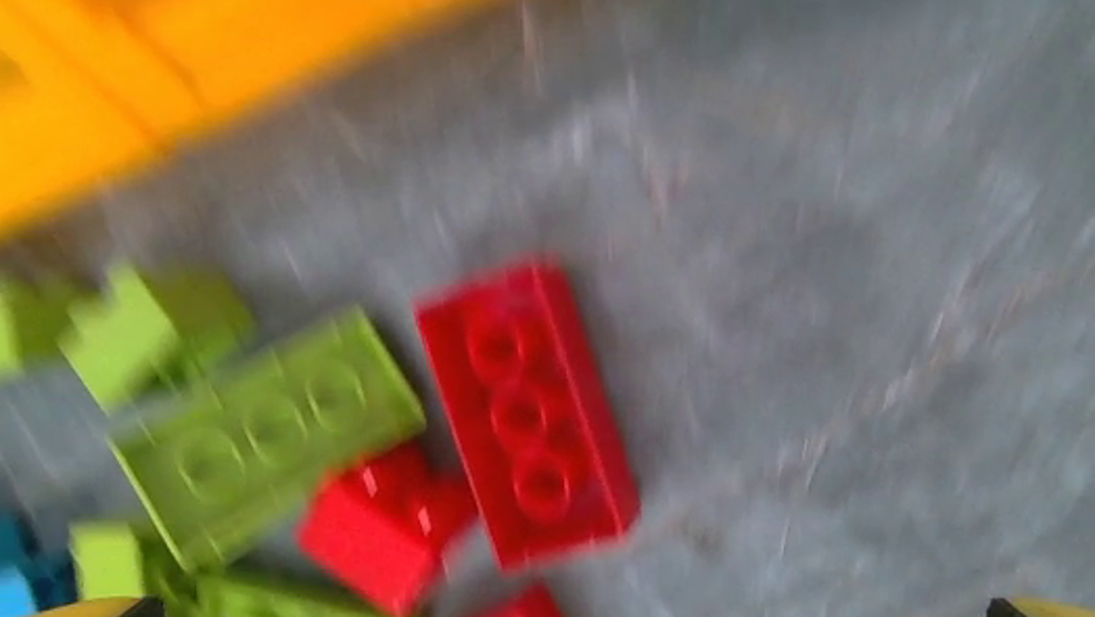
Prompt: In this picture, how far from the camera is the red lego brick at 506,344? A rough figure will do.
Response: Approximately 7 in.

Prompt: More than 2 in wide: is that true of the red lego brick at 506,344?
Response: no

